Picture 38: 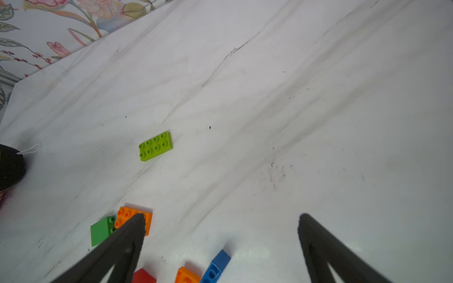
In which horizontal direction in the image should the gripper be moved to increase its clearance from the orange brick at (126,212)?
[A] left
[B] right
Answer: B
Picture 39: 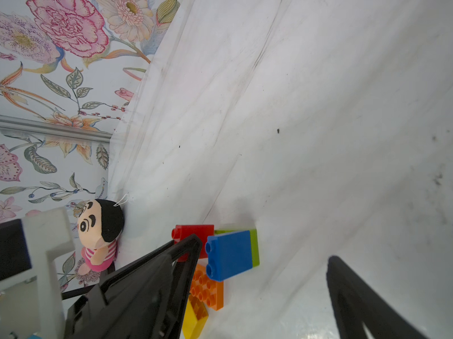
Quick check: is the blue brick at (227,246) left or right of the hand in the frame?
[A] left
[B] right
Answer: A
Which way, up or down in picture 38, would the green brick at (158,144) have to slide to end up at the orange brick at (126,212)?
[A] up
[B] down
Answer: B
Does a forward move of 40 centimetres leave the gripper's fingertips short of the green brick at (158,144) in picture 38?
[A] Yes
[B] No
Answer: B
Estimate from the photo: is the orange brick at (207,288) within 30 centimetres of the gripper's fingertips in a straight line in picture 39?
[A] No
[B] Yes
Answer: B
